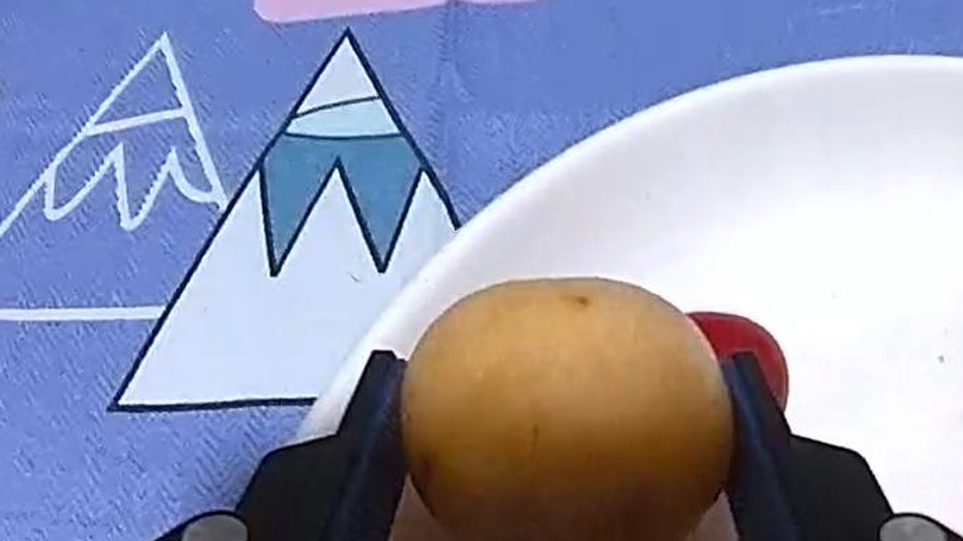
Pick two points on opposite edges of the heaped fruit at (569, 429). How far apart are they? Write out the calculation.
True span ~ 4.2 cm
Edge pixels: (403, 437), (731, 422)
Apparent span = sqrt((731 - 403)**2 + (437 - 422)**2) = 328 px
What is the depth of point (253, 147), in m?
0.200
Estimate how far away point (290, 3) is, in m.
0.232
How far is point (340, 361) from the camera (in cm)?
16.6
